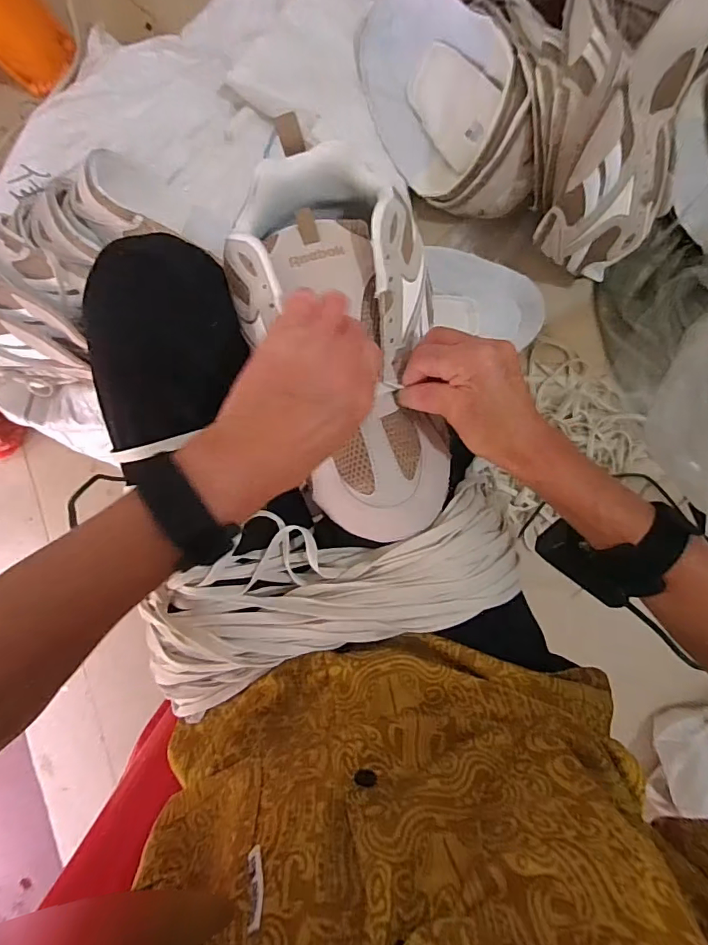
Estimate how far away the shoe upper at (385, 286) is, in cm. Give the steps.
Edges: (292, 154), (408, 538)
Actual span ≈ 27.8 cm
Span in pixels = √((408 - 292)² + (538 - 154)²) = 401 px
Focal length ≈ 480 px
Depth = focal length · actual span / span in pixels = 480 · 27.8 / 401 = 33.3 cm
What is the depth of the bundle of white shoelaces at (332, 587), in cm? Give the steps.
Edges: (149, 651), (501, 523)
Actual span ≈ 28.6 cm
Span in pixels = √((501 - 149)² + (651 - 523)²) = 375 px
Depth = focal length · actual span / span in pixels = 480 · 28.6 / 375 = 36.6 cm
